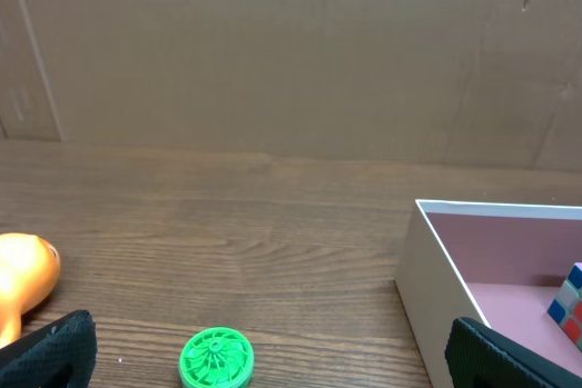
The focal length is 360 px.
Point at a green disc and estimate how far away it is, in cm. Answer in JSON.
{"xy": [217, 360], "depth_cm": 24.2}
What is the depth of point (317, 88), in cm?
55.0
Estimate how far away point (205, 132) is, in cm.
60.1
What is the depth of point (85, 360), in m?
0.090
